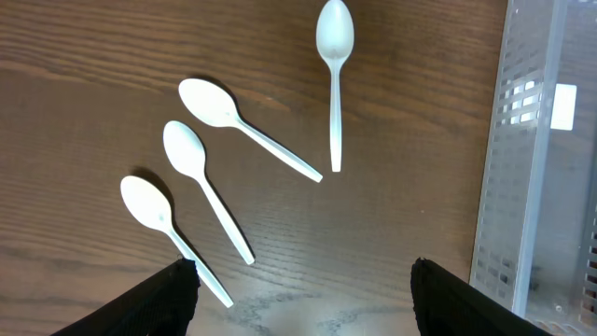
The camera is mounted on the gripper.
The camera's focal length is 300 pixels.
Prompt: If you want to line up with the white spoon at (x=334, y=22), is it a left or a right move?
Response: right

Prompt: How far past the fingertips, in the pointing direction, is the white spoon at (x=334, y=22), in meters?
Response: approx. 0.256 meters

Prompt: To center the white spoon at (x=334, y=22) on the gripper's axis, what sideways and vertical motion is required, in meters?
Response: 0.033 meters to the right / 0.070 meters up

